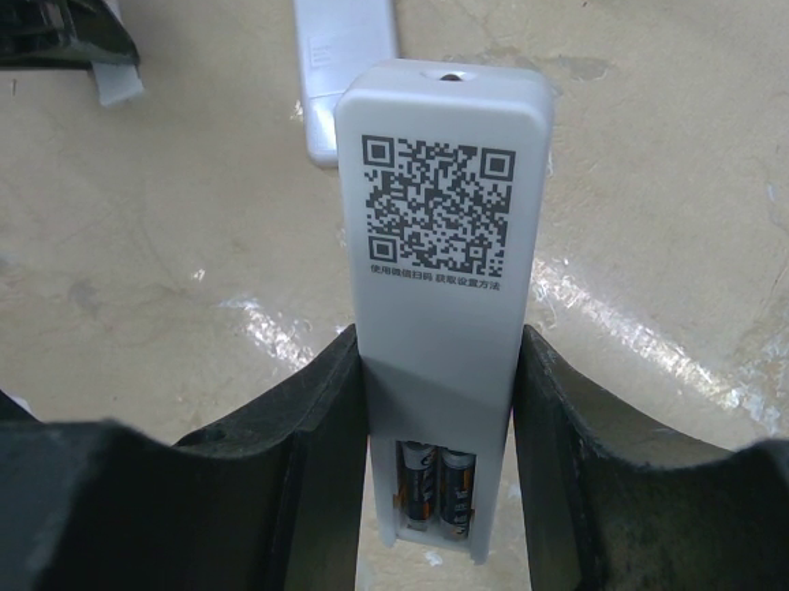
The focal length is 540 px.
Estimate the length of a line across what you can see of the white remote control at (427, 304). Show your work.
Real span ≈ 3.4 cm
Edges: (353, 294), (523, 319)
Span in pixels = √((523 - 353)² + (319 - 294)²) = 172 px
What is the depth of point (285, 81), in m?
0.302
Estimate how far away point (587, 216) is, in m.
0.281
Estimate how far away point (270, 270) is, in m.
0.292
